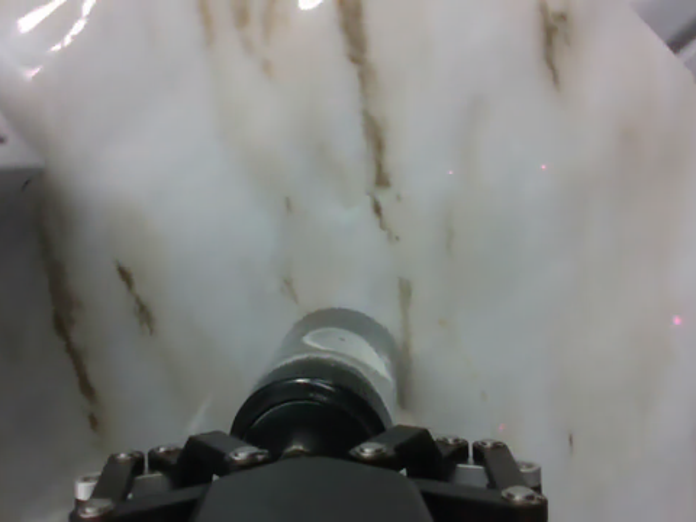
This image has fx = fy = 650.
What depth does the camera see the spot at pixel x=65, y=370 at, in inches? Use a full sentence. The estimated depth of the spot at pixel x=65, y=370 from the camera is 15 in.
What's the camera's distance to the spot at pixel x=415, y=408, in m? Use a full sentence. The z-distance from the camera to the spot at pixel x=415, y=408 is 0.35 m.
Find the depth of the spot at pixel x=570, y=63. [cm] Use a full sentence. Along the camera's viewing axis, the spot at pixel x=570, y=63 is 32 cm out.
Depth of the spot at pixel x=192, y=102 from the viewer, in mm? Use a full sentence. From the lens, the spot at pixel x=192, y=102 is about 338 mm away.
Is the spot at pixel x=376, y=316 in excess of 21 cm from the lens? yep
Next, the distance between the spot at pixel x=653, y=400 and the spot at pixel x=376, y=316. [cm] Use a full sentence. Measured in 3D, the distance from the spot at pixel x=653, y=400 to the spot at pixel x=376, y=316 is 15 cm.
